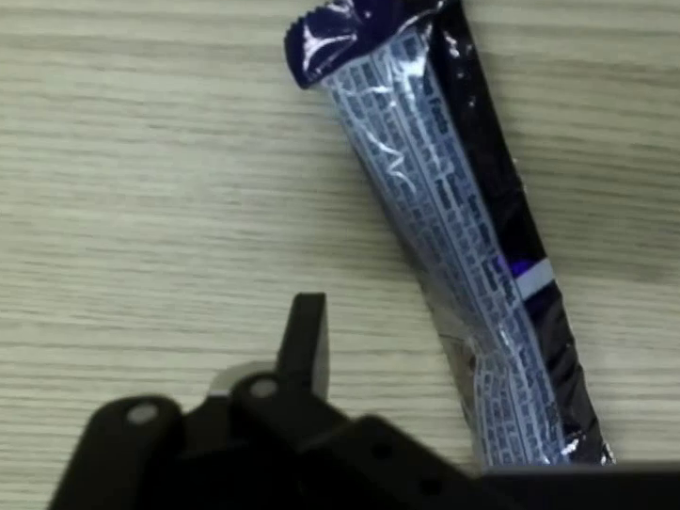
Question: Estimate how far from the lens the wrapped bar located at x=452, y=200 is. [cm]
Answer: 16

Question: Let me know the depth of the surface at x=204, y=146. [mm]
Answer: 192

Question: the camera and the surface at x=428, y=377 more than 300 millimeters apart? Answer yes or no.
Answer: No.

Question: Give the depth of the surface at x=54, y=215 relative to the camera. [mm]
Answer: 204

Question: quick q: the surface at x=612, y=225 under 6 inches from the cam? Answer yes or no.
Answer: No.

